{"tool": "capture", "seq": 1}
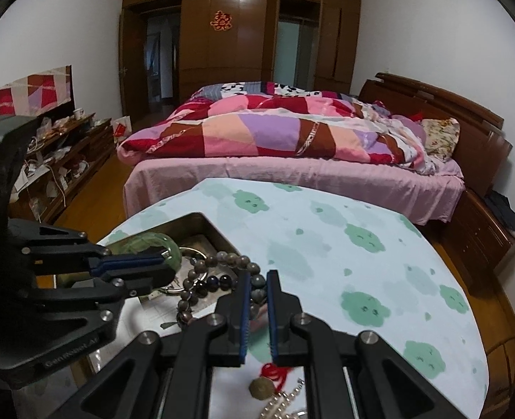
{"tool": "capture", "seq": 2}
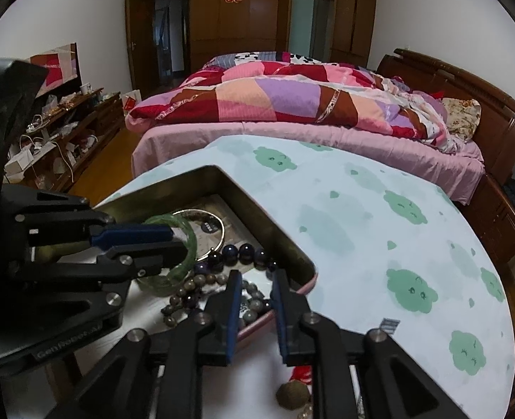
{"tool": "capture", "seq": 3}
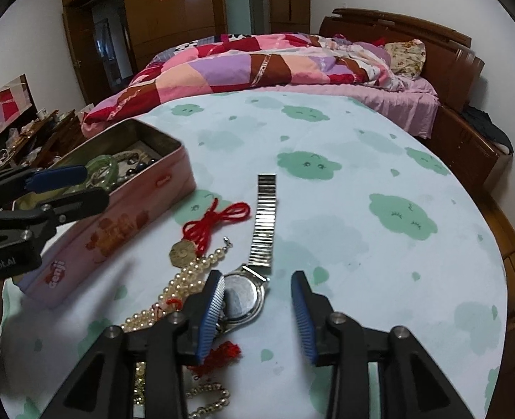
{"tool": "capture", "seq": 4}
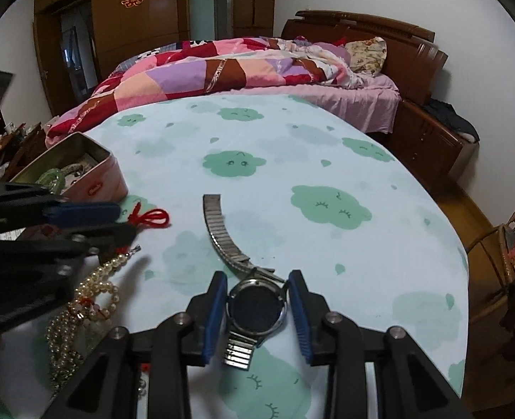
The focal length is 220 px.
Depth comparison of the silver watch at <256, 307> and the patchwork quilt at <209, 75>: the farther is the patchwork quilt.
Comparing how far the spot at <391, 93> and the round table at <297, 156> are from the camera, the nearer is the round table at <297, 156>.
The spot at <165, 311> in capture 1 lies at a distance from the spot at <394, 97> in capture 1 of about 2480 millimetres.
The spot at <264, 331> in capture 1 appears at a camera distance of 193 millimetres.
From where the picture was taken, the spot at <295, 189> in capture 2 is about 252 millimetres away.
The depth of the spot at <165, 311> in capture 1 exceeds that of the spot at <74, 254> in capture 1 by 92 millimetres.
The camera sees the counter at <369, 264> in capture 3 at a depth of 138 millimetres.
